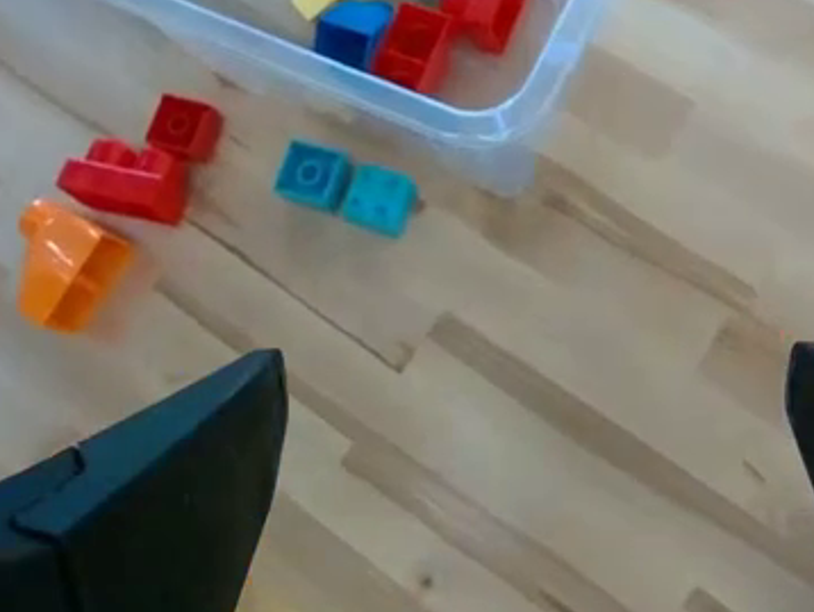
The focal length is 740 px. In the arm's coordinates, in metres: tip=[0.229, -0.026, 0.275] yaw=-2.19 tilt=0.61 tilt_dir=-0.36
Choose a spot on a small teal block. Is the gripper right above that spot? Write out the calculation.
Small teal block: at (380, 201)
Going straight down, the gripper lands at: (605, 427)
Gap right in the image ≈ -0.116 m
Gap up in the image ≈ 0.121 m
Image right, in the arm's axes = (cos(yaw), sin(yaw)) = (cos(-2.19), sin(-2.19)) = (-0.580, -0.814)
Image up, in the arm's axes = (-sin(yaw), cos(yaw)) = (0.814, -0.580)
Move = gap right × image right + gap up × image up = -0.116 × (-0.580, -0.814) + 0.121 × (0.814, -0.580) = (0.166, 0.024) m
New position = tip + move = (0.229, -0.026) + (0.166, 0.024) = (0.395, -0.002) m
Distance to move = √(0.166² + 0.024²) = 0.168 m
Lined up (within 0.02 m)? 0.168 ≥ 0.02, so no
